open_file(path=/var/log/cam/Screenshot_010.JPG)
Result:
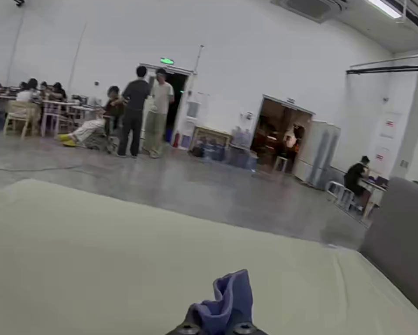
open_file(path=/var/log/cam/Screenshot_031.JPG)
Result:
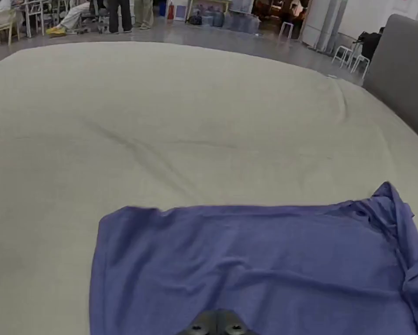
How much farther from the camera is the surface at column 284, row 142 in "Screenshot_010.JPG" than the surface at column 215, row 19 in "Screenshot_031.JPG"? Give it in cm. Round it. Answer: 213 centimetres
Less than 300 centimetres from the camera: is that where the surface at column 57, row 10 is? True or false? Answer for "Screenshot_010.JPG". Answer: false
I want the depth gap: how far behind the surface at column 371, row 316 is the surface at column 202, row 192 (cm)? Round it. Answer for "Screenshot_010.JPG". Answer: ~287 centimetres
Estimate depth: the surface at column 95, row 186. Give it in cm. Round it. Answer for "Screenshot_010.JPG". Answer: ~262 centimetres
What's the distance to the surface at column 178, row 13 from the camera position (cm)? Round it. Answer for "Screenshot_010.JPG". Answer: ~620 centimetres
